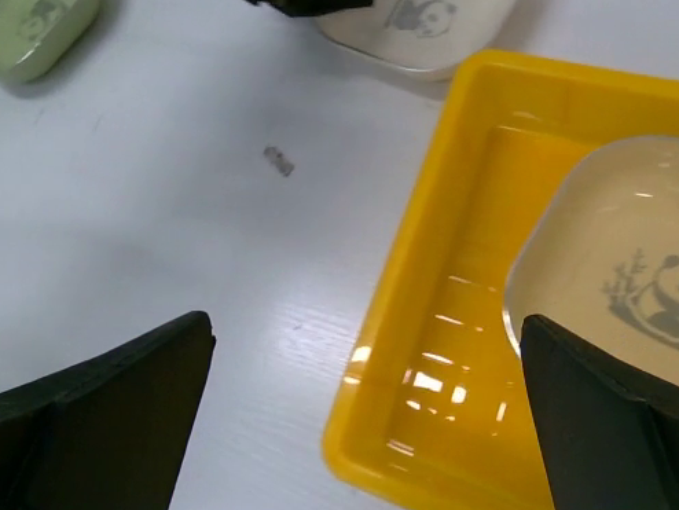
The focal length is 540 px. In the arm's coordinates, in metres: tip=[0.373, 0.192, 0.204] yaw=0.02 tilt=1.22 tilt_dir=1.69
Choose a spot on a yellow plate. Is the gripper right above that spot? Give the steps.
Yellow plate: pixel (432, 426)
Going straight down, the gripper lands at: (454, 389)
Offset right in the image: about -0.014 m
Offset up in the image: about -0.021 m
Image right, in the arm's axes = (cos(yaw), sin(yaw)) = (cos(0.02), sin(0.02)) = (1.000, 0.020)
Image up, in the arm's axes = (-sin(yaw), cos(yaw)) = (-0.020, 1.000)
Move = offset right * image right + offset up * image up = -0.014 * (1.000, 0.020) + (-0.021) * (-0.020, 1.000) = (-0.014, -0.021) m
Goal = tip + move = (0.373, 0.192) + (-0.014, -0.021) = (0.359, 0.171) m
Distance to move = sqrt((-0.014)^2 + (-0.021)^2) = 0.025 m
Lined up (within 0.02 m)? 0.025 >= 0.02, so no
